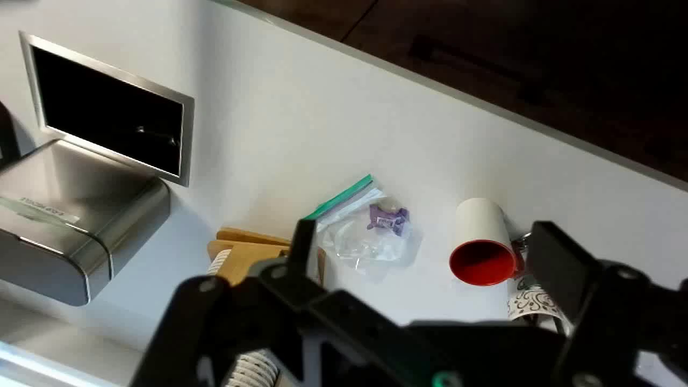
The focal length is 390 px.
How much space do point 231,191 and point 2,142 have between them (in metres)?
0.432

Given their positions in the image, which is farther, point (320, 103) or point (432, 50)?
point (432, 50)

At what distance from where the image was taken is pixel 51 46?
608 millimetres

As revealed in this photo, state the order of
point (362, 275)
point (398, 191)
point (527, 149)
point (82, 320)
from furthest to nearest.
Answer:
point (82, 320), point (362, 275), point (398, 191), point (527, 149)

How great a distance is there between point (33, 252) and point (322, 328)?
0.636 m

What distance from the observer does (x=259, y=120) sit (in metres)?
0.604

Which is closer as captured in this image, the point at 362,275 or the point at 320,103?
the point at 320,103

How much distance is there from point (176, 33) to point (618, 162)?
2.066 feet

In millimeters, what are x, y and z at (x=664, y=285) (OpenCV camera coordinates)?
(494, 140, 615)

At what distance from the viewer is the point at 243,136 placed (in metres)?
0.628

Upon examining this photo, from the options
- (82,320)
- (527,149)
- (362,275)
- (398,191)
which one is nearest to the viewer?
(527,149)

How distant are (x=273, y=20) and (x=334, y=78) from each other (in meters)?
0.109

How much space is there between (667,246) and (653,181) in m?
0.121

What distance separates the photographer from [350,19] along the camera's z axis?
3.962 feet

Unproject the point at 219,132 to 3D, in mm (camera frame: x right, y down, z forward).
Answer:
(-206, -101, 635)

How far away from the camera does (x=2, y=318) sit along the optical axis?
111.6cm

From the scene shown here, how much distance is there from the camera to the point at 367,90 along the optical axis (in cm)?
53.7

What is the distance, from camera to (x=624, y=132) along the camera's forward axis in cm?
121.1

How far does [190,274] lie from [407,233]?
51.3cm

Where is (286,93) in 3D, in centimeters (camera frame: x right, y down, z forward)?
(-8.7, -14.7, 56.8)

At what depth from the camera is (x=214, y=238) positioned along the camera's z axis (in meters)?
0.789

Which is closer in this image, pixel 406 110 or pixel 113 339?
pixel 406 110

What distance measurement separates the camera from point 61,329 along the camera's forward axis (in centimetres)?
113.9
